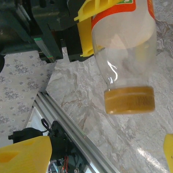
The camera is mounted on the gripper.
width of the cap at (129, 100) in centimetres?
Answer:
1.9
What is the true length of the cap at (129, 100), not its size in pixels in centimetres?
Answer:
3.7
